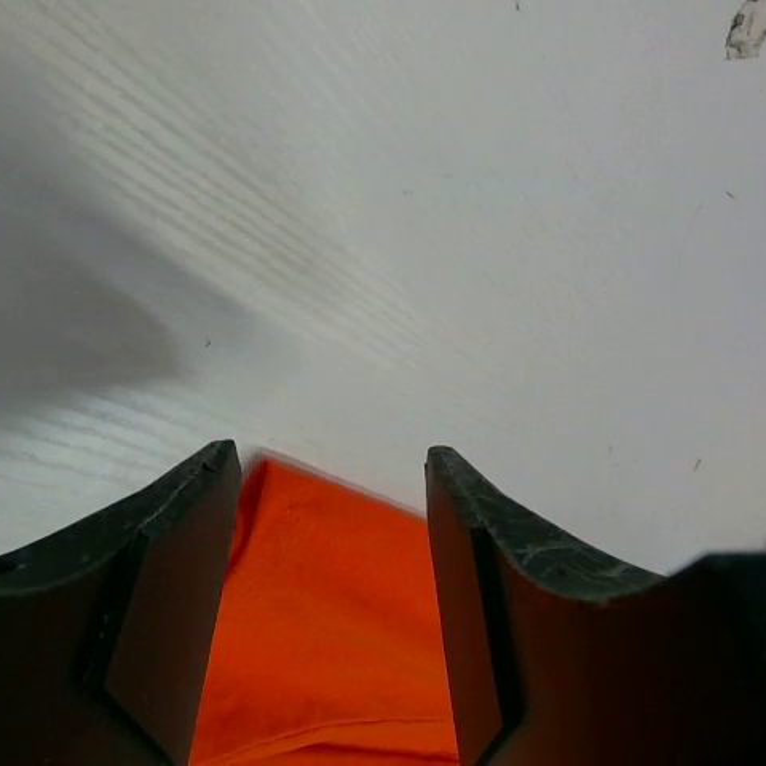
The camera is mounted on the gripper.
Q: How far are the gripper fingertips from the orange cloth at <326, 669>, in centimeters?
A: 14.1 cm in a straight line.
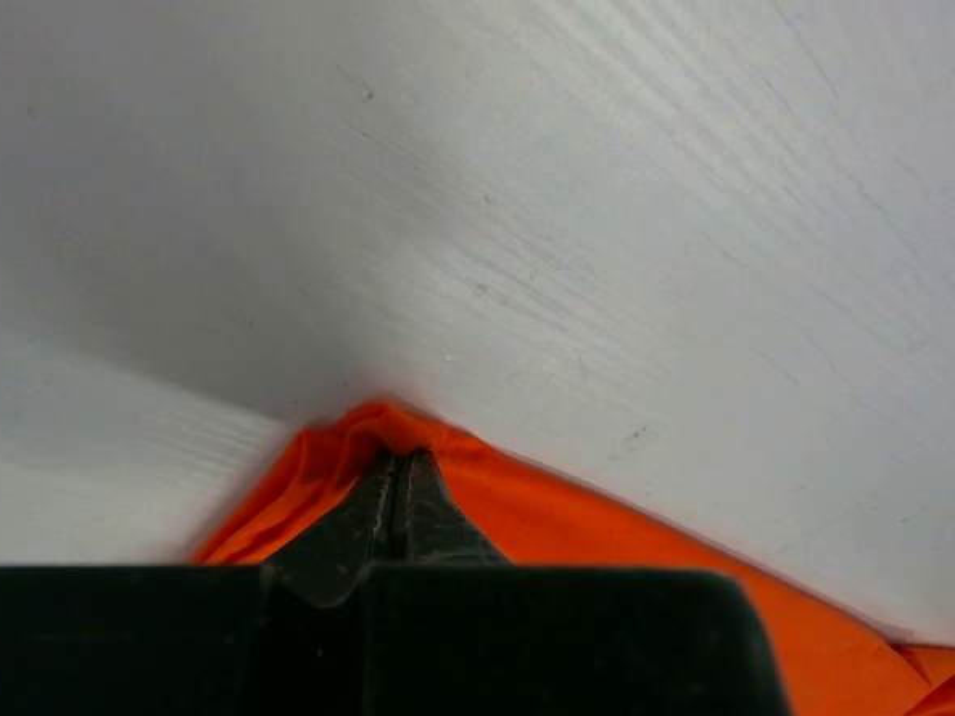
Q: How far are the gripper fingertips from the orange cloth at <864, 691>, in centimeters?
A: 34.5 cm in a straight line.
